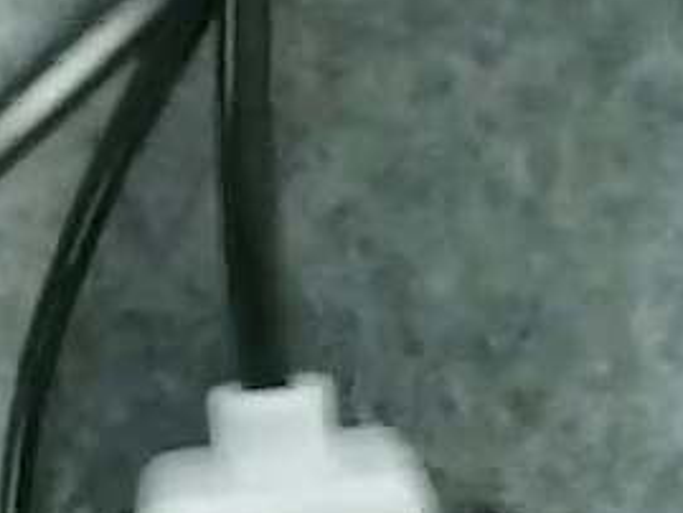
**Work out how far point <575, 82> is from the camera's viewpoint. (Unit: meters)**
0.122 meters

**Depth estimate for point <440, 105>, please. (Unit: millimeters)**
120 millimeters

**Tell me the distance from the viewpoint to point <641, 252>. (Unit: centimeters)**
12.6 centimeters

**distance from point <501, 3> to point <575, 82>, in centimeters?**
1.1 centimeters

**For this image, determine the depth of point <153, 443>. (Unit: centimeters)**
12.2 centimeters

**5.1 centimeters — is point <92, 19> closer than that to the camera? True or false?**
false

